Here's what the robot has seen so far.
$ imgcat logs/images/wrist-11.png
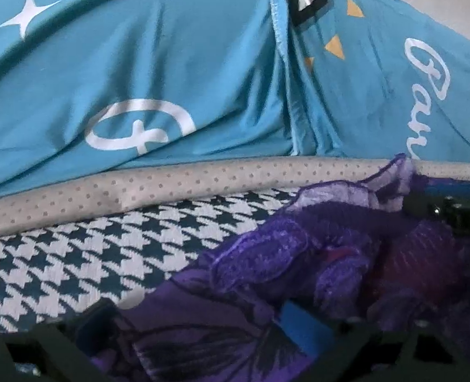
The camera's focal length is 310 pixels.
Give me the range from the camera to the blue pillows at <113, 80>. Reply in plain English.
Somewhere near 19.0 cm.
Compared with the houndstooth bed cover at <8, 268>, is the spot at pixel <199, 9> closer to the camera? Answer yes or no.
No
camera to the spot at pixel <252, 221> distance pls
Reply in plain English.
20.4 cm, roughly.
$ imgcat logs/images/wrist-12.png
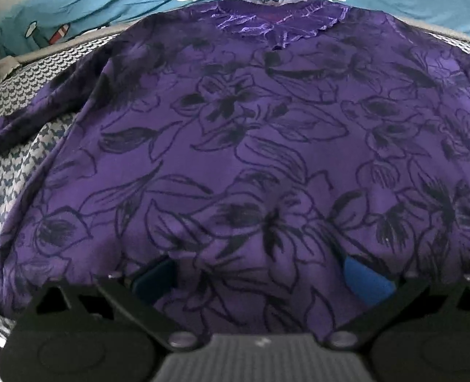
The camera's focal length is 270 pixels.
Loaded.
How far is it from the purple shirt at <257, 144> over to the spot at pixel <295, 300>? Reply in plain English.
roughly 11.7 cm
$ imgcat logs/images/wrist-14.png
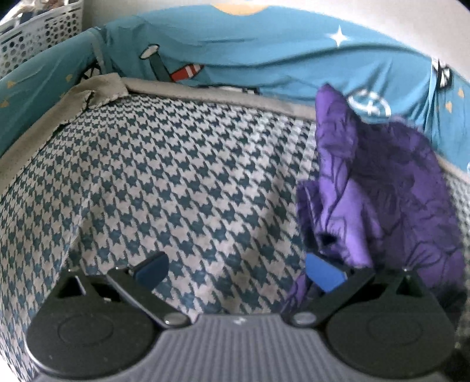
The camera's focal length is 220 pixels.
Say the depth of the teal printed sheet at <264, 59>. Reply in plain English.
Looks like 29.0 cm.
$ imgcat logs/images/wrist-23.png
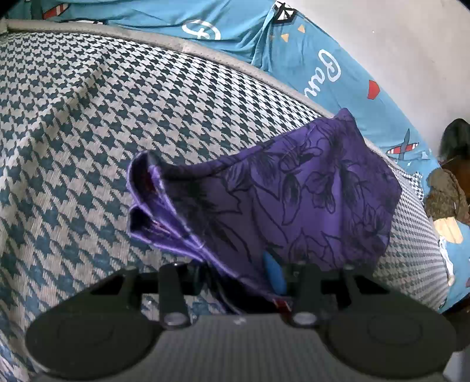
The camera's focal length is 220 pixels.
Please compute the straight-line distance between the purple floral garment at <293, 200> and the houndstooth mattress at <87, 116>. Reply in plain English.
That's roughly 22.9 cm.
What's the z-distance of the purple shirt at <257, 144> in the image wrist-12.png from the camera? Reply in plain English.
The camera is 20.7 cm from the purple shirt at <257, 144> in the image wrist-12.png.
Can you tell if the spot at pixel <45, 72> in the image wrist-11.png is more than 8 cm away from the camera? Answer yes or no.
Yes
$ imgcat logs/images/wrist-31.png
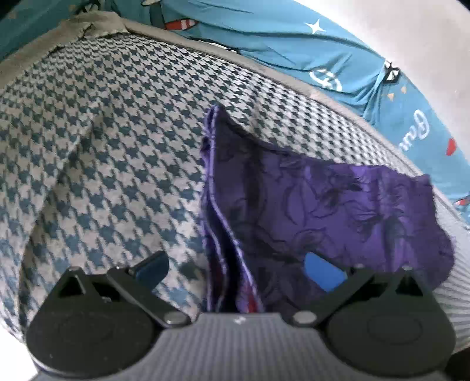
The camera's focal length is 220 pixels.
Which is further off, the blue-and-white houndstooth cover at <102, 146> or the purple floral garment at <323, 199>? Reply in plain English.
the purple floral garment
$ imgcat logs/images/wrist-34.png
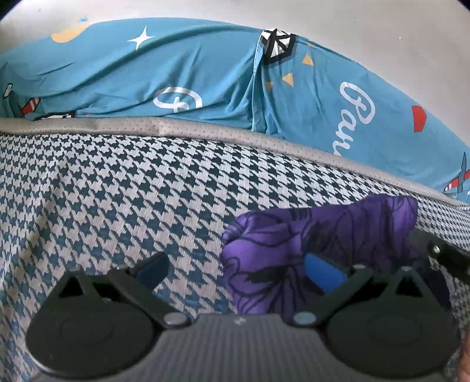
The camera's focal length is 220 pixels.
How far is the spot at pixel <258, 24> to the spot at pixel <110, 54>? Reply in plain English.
It comes to 24.5 cm.
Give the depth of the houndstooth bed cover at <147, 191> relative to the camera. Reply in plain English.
19.2 cm.
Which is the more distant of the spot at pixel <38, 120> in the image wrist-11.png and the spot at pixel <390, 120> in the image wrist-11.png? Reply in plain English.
I'd go with the spot at pixel <390, 120> in the image wrist-11.png.
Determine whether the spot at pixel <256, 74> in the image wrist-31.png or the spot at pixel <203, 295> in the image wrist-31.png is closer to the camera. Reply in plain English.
The spot at pixel <203, 295> in the image wrist-31.png is nearer.
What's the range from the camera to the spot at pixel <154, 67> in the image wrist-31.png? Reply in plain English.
The camera is 27.5 cm from the spot at pixel <154, 67> in the image wrist-31.png.
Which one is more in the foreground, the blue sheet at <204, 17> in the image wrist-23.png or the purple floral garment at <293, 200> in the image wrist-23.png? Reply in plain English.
Pretty sure it's the purple floral garment.
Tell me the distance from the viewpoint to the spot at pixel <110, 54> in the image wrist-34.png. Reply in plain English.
Somewhere near 23.9 cm.
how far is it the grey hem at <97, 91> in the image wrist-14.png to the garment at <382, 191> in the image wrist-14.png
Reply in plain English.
Best guess: 48.2 cm.
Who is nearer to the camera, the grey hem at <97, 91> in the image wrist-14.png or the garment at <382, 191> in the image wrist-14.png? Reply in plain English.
The nearer one is the garment.
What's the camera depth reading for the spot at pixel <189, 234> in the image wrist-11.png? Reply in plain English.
That's 19.0 cm.
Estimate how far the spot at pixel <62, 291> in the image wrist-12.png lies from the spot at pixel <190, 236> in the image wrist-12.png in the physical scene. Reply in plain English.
Just about 9.4 cm.
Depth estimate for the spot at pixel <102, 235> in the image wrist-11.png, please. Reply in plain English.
The camera is 18.3 cm from the spot at pixel <102, 235> in the image wrist-11.png.
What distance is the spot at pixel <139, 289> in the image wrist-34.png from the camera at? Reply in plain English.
7.1 cm, roughly.
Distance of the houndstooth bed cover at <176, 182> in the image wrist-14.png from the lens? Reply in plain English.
I'd estimate 22.6 cm.
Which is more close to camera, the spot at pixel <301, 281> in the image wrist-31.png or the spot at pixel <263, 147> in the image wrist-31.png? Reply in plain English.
The spot at pixel <301, 281> in the image wrist-31.png is closest.
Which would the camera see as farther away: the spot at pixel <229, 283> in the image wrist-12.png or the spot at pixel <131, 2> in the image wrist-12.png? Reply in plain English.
The spot at pixel <131, 2> in the image wrist-12.png, I'd say.
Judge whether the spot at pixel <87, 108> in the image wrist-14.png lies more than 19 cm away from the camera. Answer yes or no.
Yes
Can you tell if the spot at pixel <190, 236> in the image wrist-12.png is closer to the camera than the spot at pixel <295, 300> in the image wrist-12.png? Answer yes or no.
No
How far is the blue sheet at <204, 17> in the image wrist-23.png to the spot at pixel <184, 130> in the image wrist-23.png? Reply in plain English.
Best guess: 27.8 cm.
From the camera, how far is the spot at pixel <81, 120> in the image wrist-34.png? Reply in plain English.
23.9 cm.
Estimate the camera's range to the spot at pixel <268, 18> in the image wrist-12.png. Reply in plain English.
36.3 cm or so.
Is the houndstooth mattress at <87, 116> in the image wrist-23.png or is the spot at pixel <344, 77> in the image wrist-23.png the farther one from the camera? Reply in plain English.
The spot at pixel <344, 77> in the image wrist-23.png sits farther back.
